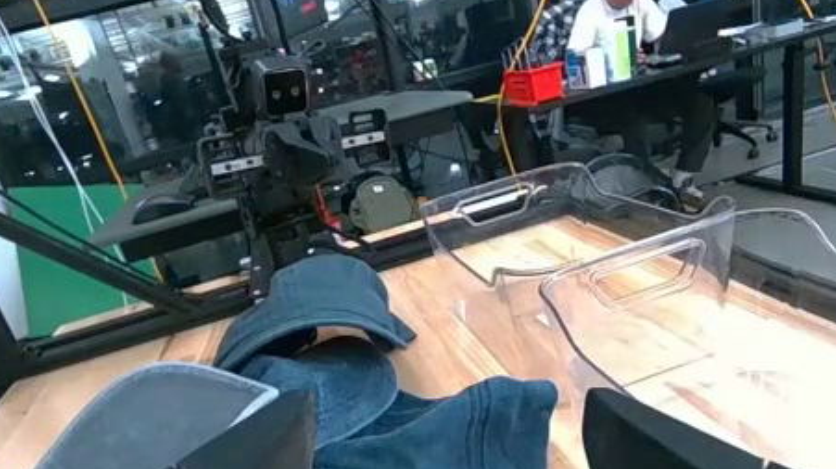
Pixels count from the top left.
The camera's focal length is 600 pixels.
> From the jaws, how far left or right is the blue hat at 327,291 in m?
0.070 m left, more or less.
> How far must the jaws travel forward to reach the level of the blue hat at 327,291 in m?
The blue hat at 327,291 is 0.342 m ahead.
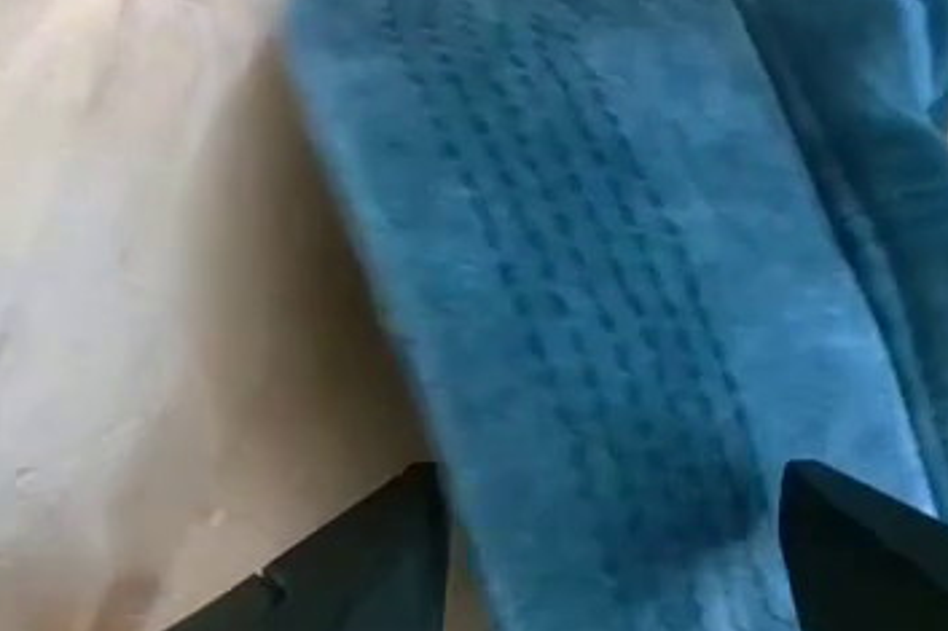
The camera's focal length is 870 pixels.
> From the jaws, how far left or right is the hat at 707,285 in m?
0.011 m right, more or less.
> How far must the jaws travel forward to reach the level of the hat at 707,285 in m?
The hat at 707,285 is 0.019 m ahead.
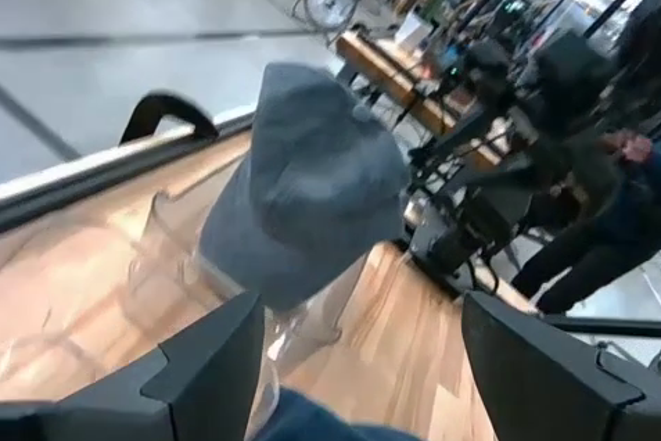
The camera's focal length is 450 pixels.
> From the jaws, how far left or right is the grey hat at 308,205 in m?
0.031 m left, more or less.
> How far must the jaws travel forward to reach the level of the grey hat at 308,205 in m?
The grey hat at 308,205 is 0.274 m ahead.
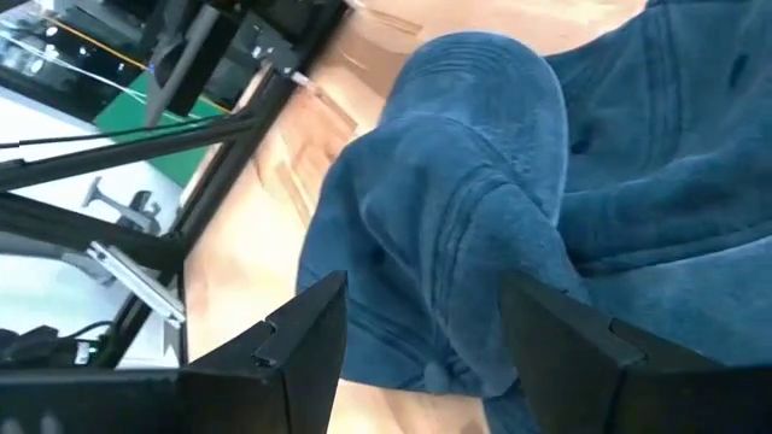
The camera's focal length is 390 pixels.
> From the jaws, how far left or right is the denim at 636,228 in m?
0.065 m right, more or less.
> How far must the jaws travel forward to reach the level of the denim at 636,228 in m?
The denim at 636,228 is 0.017 m ahead.
